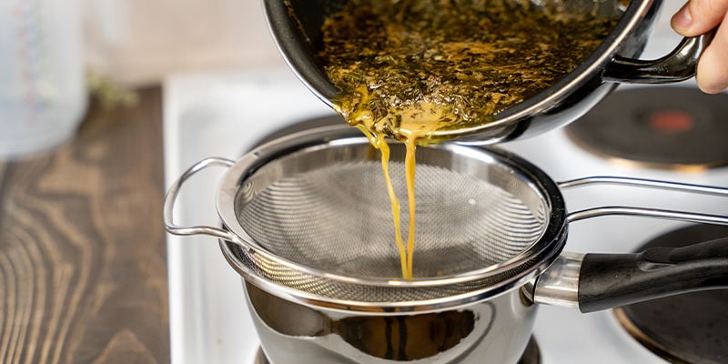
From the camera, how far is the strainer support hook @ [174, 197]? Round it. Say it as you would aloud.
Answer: Sixty-seven centimetres.
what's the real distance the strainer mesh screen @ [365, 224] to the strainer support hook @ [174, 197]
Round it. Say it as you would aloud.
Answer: Seventeen centimetres.
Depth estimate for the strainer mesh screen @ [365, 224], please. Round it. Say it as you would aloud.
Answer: Eighty centimetres.
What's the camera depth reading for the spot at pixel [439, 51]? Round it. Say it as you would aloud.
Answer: Seventy-four centimetres.
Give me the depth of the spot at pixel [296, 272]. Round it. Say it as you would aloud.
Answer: Sixty-two centimetres.
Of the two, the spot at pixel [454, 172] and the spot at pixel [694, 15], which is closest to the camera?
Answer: The spot at pixel [694, 15].
